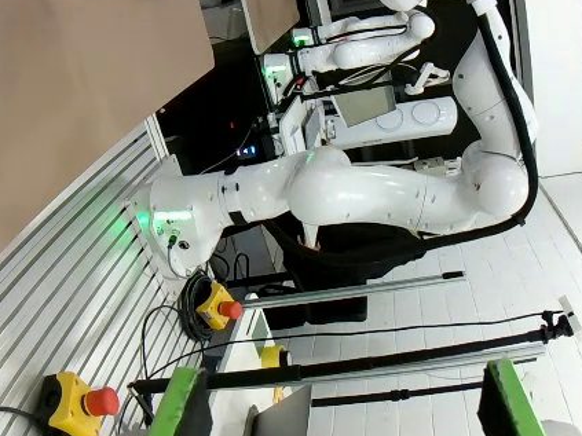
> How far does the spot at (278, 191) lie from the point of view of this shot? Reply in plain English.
Looks like 936 mm.
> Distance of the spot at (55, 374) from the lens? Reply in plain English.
606 mm.
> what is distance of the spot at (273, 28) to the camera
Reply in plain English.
Its depth is about 2128 mm.
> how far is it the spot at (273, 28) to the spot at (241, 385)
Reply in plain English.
I get 1804 mm.
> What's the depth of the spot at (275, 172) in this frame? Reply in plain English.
It's 945 mm away.
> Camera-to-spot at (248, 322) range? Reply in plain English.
About 1207 mm.
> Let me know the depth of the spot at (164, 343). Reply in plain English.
About 928 mm from the camera.
